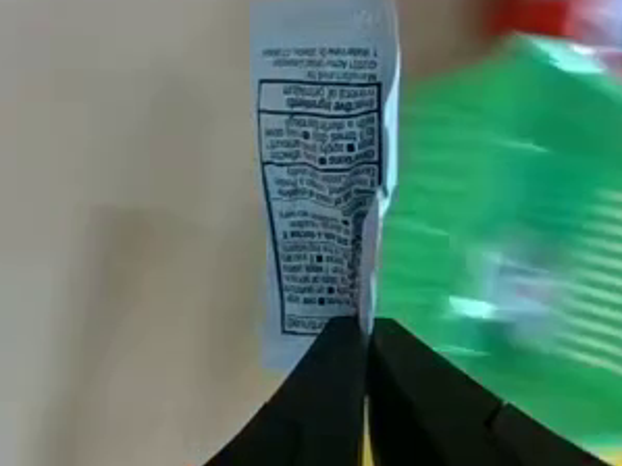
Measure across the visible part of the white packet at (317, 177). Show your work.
Actual size ≈ 2.1 cm
Opposite edges: (261, 180), (394, 174)
Size in the image = √((394 − 261)² + (180 − 174)²) = 133 px
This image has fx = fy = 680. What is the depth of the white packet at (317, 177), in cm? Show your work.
Distance = focal length × actual size ÷ size in the image = 680 × 2.1 ÷ 133 = 10.7 cm
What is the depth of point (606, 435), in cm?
23.3
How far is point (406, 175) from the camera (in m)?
0.21
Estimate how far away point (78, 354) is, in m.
0.18
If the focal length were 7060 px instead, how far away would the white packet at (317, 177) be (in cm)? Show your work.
Distance = focal length × actual size ÷ size in the image = 7060 × 2.1 ÷ 133 = 111.5 cm
